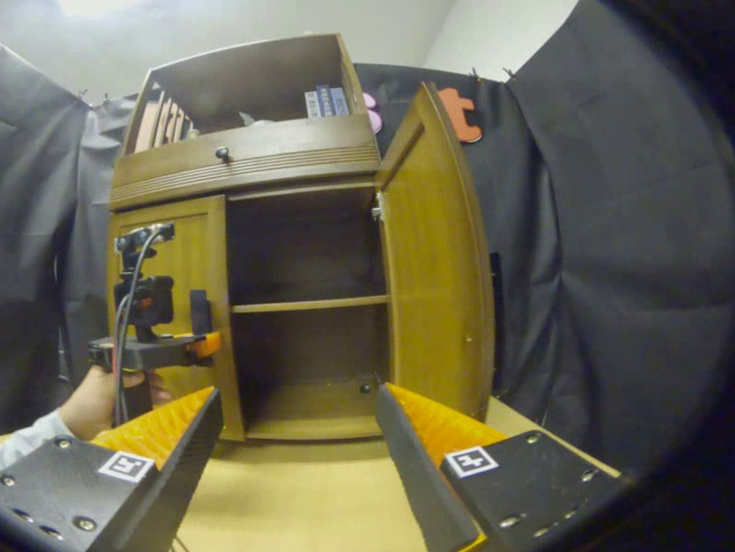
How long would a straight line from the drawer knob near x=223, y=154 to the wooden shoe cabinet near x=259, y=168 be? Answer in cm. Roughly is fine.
7 centimetres
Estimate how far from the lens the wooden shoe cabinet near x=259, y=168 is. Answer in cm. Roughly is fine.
45 centimetres
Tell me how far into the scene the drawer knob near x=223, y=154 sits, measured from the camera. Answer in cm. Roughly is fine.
43 centimetres
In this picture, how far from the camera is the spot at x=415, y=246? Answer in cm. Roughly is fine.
34 centimetres
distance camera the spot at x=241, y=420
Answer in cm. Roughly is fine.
43 centimetres
